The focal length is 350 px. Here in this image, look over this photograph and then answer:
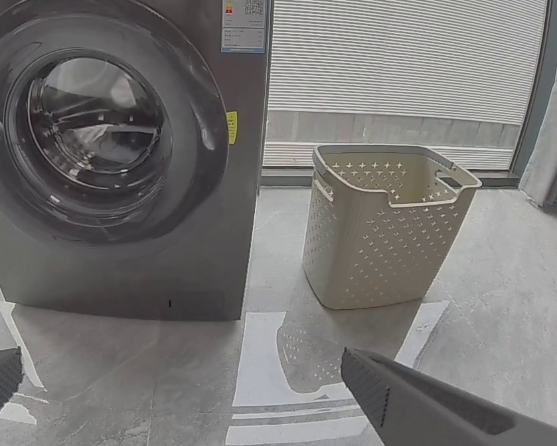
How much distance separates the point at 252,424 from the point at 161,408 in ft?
0.570

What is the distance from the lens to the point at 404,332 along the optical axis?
34.18 inches

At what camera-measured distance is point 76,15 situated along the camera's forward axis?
0.390 meters

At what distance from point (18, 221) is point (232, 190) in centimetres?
43.3

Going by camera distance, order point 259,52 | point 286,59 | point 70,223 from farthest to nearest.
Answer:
point 286,59 → point 70,223 → point 259,52

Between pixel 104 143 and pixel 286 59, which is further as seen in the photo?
pixel 286 59

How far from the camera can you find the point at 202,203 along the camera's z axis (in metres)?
0.608

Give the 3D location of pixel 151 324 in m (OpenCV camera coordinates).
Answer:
(-0.285, 0.243, 0.763)

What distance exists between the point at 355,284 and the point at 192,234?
1.390 feet

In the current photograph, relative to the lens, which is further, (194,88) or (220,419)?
(220,419)

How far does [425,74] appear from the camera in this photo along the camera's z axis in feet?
4.453

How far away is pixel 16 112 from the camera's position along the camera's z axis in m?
0.451

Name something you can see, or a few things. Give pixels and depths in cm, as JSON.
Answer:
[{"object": "cream perforated laundry basket", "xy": [386, 220], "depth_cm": 75.6}]

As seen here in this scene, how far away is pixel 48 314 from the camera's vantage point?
2.311 ft

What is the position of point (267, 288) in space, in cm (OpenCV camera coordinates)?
(-2.7, 17.3, 93.7)

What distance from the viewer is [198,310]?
2.506 ft

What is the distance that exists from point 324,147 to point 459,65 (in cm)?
93.4

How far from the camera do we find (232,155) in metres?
0.567
